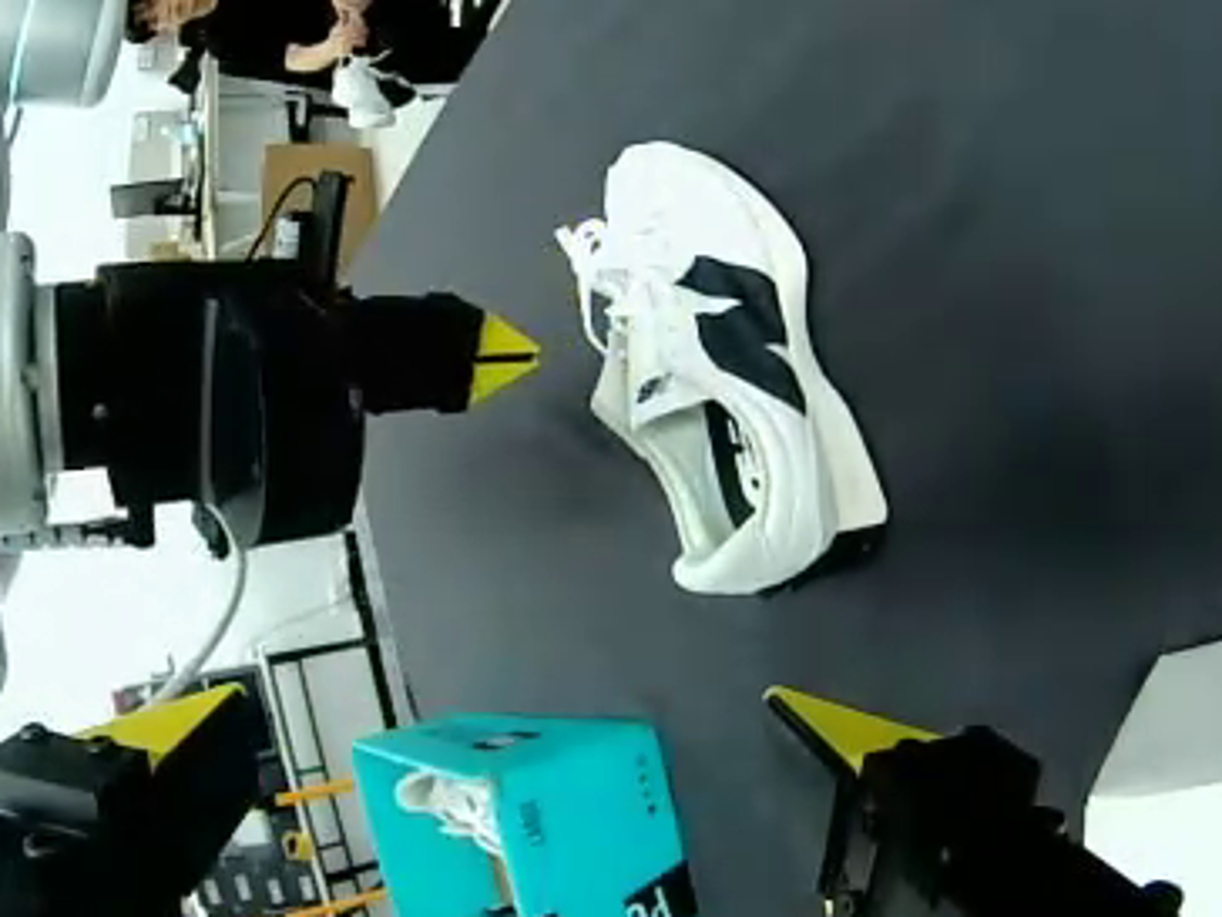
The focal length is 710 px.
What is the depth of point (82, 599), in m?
2.75
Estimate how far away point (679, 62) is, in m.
0.45
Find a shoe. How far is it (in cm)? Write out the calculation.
Location: (689, 267)
Opposite edges: (593, 404), (806, 332)
Size in pixels = √((806 − 593)² + (404 − 332)²) = 225 px
Real size ≈ 12.8 cm
Distance from the camera = focal length × real size ÷ size in pixels = 710 × 12.8 ÷ 225 = 40.4 cm
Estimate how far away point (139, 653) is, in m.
2.80
